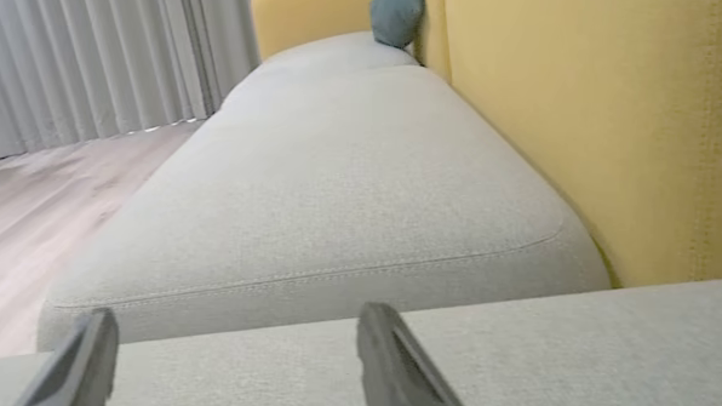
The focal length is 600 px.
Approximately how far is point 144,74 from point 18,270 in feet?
7.534

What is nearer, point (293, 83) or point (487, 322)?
point (487, 322)

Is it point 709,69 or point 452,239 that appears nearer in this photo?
point 709,69

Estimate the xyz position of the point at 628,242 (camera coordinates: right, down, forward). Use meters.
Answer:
(0.223, 0.037, 0.564)

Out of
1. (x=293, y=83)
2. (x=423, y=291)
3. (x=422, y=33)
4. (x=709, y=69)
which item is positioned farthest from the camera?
(x=422, y=33)

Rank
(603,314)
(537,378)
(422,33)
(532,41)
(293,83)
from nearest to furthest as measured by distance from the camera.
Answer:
1. (537,378)
2. (603,314)
3. (532,41)
4. (293,83)
5. (422,33)

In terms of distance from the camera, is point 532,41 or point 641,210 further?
point 532,41

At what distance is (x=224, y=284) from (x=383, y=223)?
15.9 centimetres

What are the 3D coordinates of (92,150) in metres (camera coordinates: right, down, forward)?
(-1.579, -0.327, 3.377)

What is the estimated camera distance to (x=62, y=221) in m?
2.047

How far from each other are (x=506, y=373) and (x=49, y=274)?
5.155ft

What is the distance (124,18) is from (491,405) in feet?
12.492

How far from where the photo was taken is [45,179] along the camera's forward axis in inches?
112.20

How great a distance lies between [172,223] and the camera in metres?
0.646

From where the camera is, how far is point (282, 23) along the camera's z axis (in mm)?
2825

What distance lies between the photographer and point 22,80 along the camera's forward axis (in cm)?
362.7

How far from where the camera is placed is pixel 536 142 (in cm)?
79.7

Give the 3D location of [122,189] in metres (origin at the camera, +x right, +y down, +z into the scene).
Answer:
(-0.972, -0.066, 2.355)

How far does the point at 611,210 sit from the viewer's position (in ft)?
1.925

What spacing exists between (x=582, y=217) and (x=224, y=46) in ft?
10.902

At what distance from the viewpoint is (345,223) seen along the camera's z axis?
585mm

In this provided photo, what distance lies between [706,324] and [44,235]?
204.7 centimetres

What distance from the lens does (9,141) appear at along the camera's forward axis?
373.5 cm
